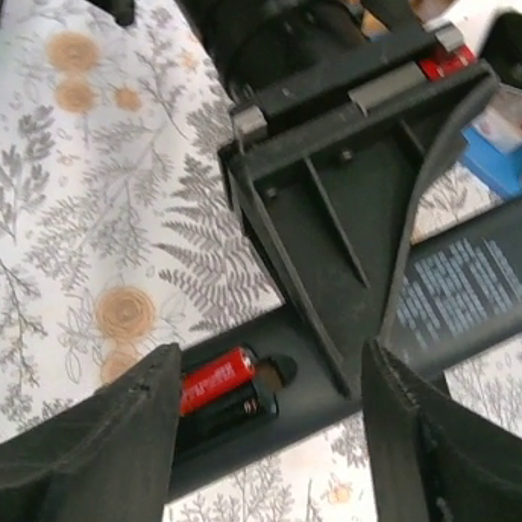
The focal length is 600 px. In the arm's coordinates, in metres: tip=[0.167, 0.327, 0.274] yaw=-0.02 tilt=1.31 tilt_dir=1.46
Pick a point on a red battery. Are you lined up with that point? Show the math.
Red battery: at (226, 372)
Where the gripper would land, going straight down: (219, 400)
Gap right in the image ~ 0.001 m
Gap up in the image ~ 0.008 m
Image right, in the arm's axes = (cos(yaw), sin(yaw)) = (cos(-0.02), sin(-0.02)) = (1.000, -0.020)
Image up, in the arm's axes = (-sin(yaw), cos(yaw)) = (0.020, 1.000)
Move = gap right * image right + gap up * image up = 0.001 * (1.000, -0.020) + 0.008 * (0.020, 1.000) = (0.001, 0.008) m
Target = tip + move = (0.167, 0.327) + (0.001, 0.008) = (0.168, 0.335) m
Length of the move = sqrt(0.001**2 + 0.008**2) = 0.008 m
Lined up (within 0.02 m)? 0.008 < 0.02, so yes
